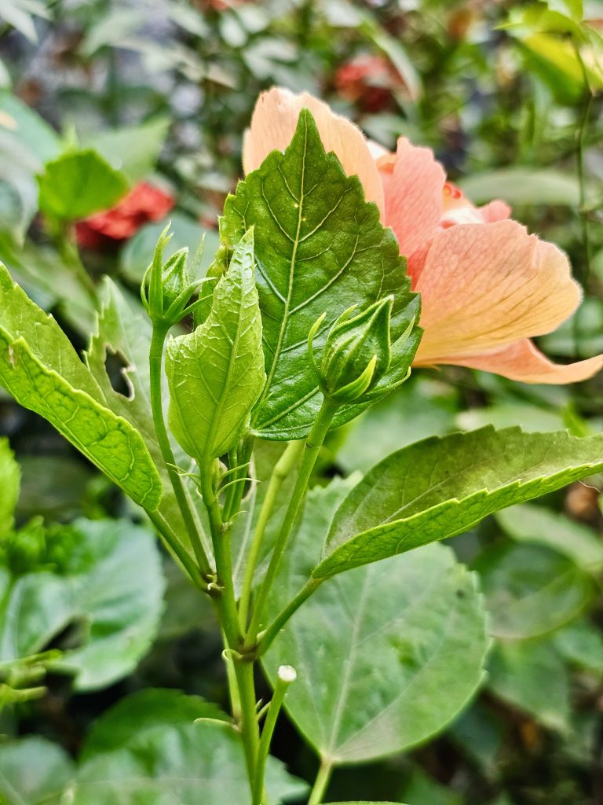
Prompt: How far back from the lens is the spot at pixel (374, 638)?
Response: 33.6 centimeters.

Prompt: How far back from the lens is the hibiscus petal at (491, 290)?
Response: 24.4 centimeters.

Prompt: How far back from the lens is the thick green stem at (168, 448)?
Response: 23.9 centimeters.

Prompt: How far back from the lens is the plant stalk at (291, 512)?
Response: 23.7 centimeters.

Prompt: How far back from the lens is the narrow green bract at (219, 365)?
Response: 22.0 centimeters.

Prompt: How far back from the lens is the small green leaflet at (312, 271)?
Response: 23.9 centimeters.

